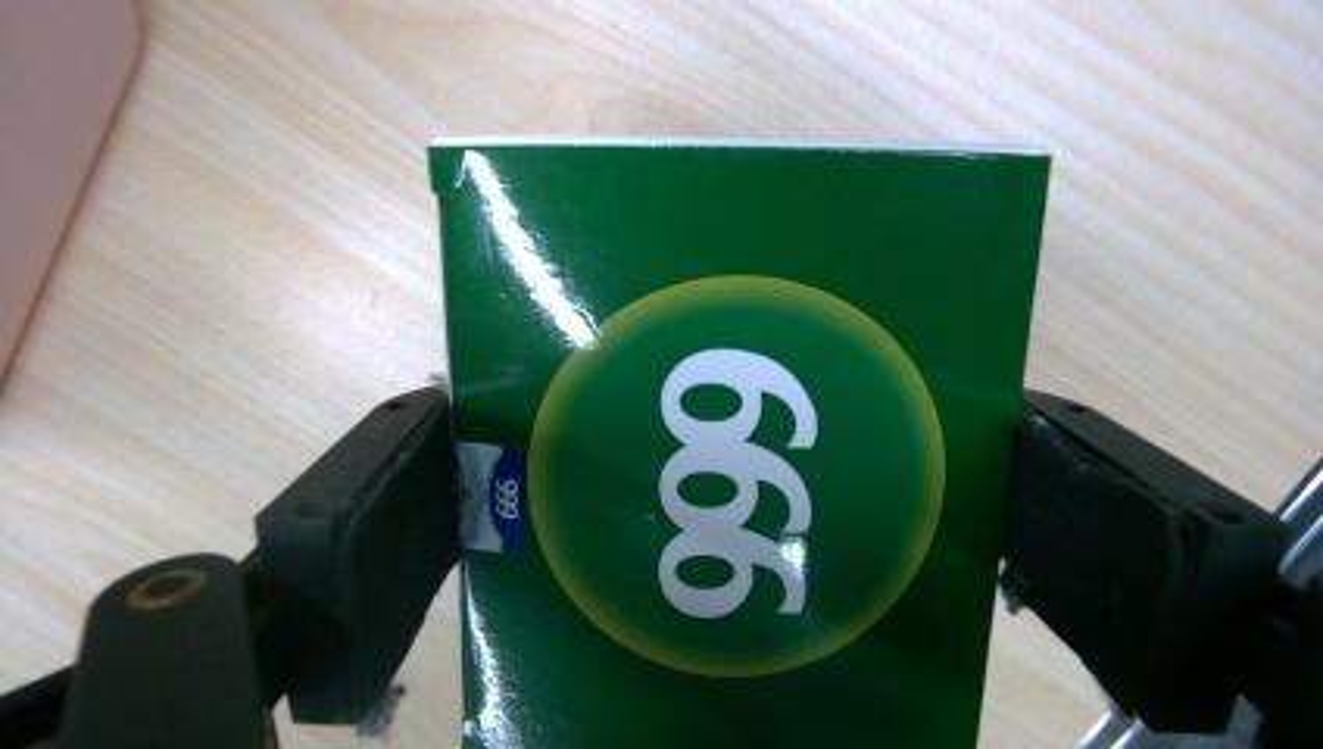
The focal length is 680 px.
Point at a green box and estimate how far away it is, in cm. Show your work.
Pixel: (737, 307)
Edges: (463, 444), (1009, 444)
Span in pixels = 1009 - 463 = 546 px
Actual span ≈ 7.0 cm
Depth = focal length * actual span / span in pixels = 680 * 7.0 / 546 = 8.7 cm
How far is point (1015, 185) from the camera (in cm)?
7.9
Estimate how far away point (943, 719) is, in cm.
9.3
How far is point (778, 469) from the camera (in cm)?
8.7
